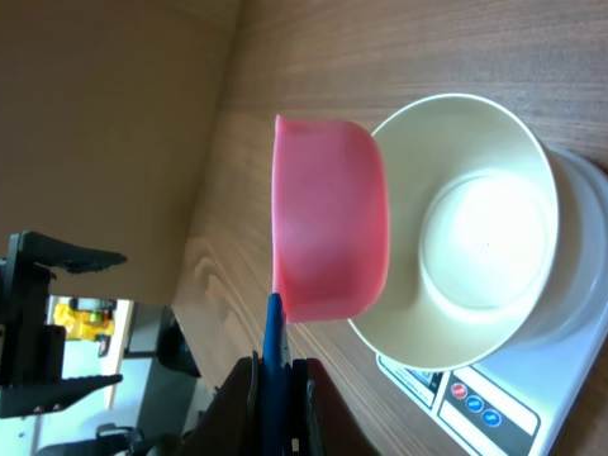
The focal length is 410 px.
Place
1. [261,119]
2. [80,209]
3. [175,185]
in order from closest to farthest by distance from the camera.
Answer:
[261,119]
[80,209]
[175,185]

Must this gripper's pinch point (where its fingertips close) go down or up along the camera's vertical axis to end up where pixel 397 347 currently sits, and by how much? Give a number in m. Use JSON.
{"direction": "down", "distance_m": 0.043}

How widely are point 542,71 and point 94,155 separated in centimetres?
80.4

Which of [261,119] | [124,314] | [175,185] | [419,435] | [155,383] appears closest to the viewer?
[419,435]

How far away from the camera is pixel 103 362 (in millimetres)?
2308

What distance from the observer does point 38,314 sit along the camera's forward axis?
32.7 cm

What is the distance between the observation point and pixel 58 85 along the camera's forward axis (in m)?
0.765

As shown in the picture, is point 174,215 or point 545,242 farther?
point 174,215

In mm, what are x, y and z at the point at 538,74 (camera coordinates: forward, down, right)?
(311, -114, 174)

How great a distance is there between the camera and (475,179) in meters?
0.292

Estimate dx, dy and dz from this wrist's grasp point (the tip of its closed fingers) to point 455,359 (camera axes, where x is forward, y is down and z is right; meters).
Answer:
(0.141, 0.039, 0.091)

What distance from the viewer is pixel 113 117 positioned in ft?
2.707

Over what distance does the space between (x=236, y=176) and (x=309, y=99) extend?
0.249m

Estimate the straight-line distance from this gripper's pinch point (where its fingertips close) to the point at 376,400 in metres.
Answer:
0.348

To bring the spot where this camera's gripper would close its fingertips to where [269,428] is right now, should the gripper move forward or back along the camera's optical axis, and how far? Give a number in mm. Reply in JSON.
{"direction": "back", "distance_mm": 19}

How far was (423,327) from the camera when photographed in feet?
0.966

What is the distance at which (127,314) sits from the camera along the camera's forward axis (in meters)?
2.116

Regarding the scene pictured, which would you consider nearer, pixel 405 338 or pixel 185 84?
pixel 405 338

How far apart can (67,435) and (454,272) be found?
280.0 centimetres

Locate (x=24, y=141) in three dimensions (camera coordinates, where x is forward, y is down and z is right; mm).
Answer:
(765, -169, -544)

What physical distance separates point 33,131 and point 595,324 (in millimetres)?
904

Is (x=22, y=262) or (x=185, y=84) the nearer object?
(x=22, y=262)

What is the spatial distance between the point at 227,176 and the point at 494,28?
0.563m

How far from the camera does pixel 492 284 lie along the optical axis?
0.910 feet

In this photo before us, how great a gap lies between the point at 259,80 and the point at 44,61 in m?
0.411

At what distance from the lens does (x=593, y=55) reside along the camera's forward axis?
0.282 m

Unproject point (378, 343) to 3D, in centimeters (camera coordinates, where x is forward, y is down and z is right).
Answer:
(27.5, 7.7, 4.9)
